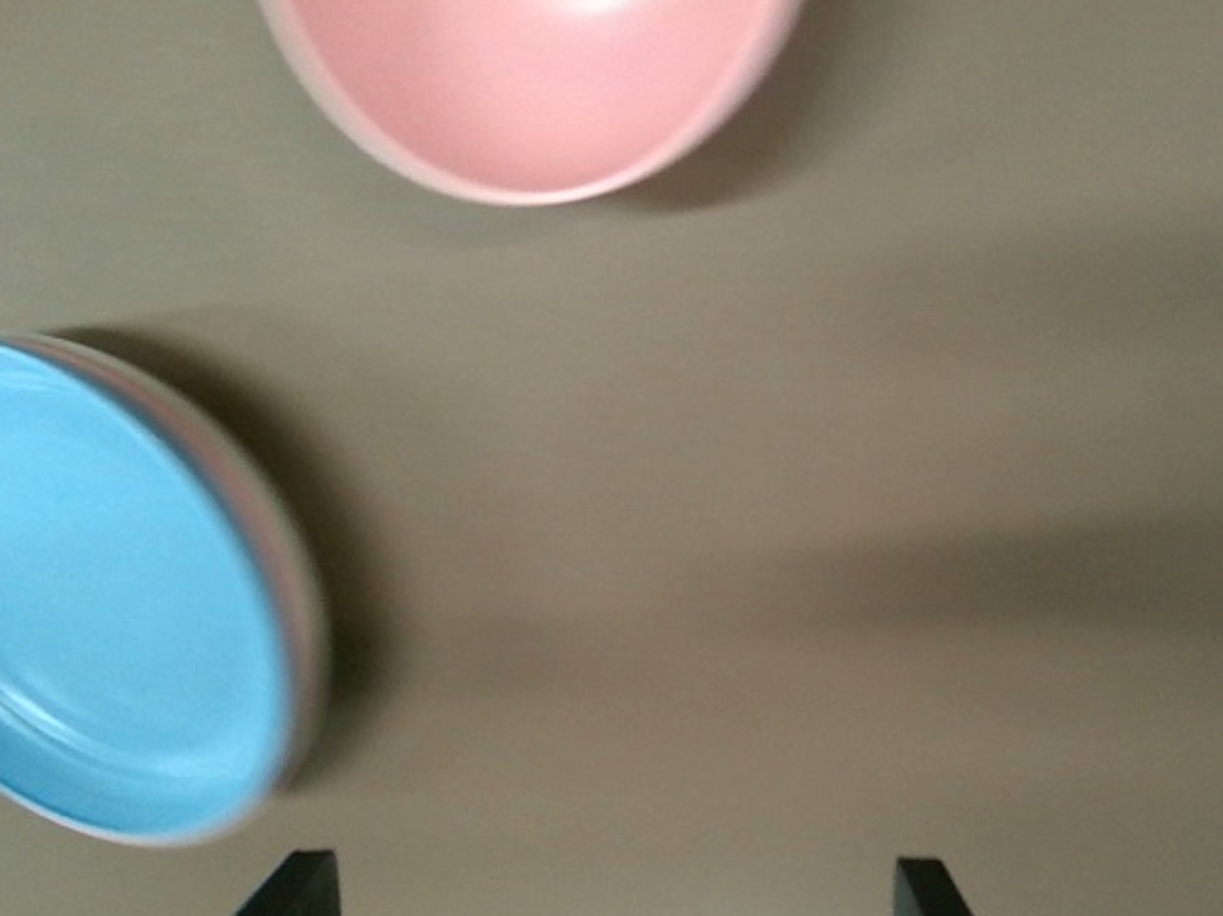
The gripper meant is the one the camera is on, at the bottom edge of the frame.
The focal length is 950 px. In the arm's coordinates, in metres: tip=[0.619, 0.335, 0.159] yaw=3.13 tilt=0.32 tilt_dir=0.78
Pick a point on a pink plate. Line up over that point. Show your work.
Pink plate: at (512, 76)
Where the gripper would land: (758, 557)
Error right in the image ≈ -0.068 m
Error up in the image ≈ 0.145 m
Image right, in the arm's axes = (cos(yaw), sin(yaw)) = (cos(3.13), sin(3.13)) = (-1.000, 0.012)
Image up, in the arm's axes = (-sin(yaw), cos(yaw)) = (-0.012, -1.000)
Move = error right × image right + error up × image up = -0.068 × (-1.000, 0.012) + 0.145 × (-0.012, -1.000) = (0.066, -0.146) m
New position = tip + move = (0.619, 0.335) + (0.066, -0.146) = (0.685, 0.189) m
Distance to move = √(0.066² + (-0.146)²) = 0.160 m
Lined up to begin with (within 0.02 m)? 0.160 ≥ 0.02, so no
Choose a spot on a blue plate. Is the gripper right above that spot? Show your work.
Blue plate: at (93, 644)
Where the gripper would land: (758, 557)
Error right in the image ≈ -0.252 m
Error up in the image ≈ -0.044 m
Image right, in the arm's axes = (cos(yaw), sin(yaw)) = (cos(3.13), sin(3.13)) = (-1.000, 0.012)
Image up, in the arm's axes = (-sin(yaw), cos(yaw)) = (-0.012, -1.000)
Move = error right × image right + error up × image up = -0.252 × (-1.000, 0.012) + (-0.044) × (-0.012, -1.000) = (0.253, 0.041) m
New position = tip + move = (0.619, 0.335) + (0.253, 0.041) = (0.872, 0.376) m
Distance to move = √(0.253² + 0.041²) = 0.256 m
Lined up (within 0.02 m)? 0.256 ≥ 0.02, so no
